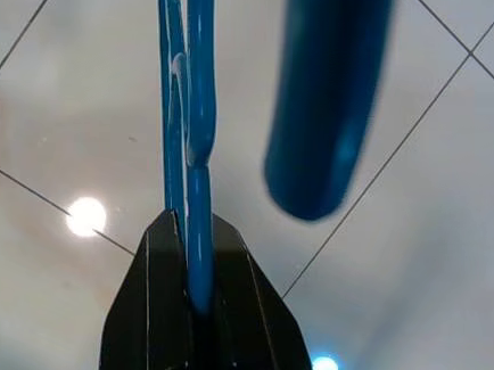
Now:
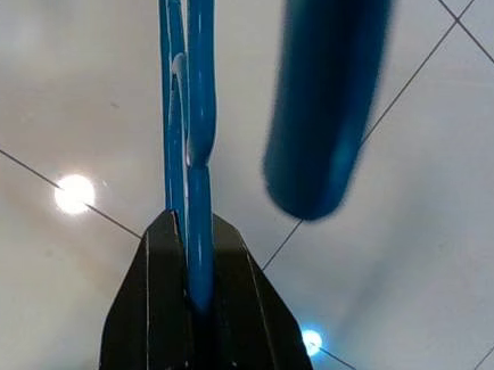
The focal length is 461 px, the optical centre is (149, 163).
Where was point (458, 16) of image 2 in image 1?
[471, 49]
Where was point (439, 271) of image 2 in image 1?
[457, 303]
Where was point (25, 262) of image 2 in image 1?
[43, 293]
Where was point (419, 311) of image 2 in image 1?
[437, 343]
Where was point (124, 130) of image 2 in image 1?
[141, 164]
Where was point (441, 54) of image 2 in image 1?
[453, 87]
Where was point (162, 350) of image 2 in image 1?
on the gripper
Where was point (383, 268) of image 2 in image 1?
[399, 299]
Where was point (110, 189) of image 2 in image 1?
[127, 221]
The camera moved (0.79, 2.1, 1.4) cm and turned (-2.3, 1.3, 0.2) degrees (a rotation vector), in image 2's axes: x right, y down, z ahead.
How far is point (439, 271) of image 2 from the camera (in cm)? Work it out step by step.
Match in image 1: (457, 303)
Lens distortion: small
Corrected for the turn = (457, 303) rotated by (2.3, -1.3, -0.2) degrees = (439, 280)
Parallax in y = 280 − 271 = 9 px, too small to triangulate
Depth ≈ 84.7 cm
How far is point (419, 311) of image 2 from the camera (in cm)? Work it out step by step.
Match in image 1: (437, 343)
Lens distortion: small
Corrected for the turn = (437, 343) rotated by (2.3, -1.3, -0.2) degrees = (419, 319)
Parallax in y = 319 − 311 = 8 px, too small to triangulate
Depth ≈ 85.5 cm
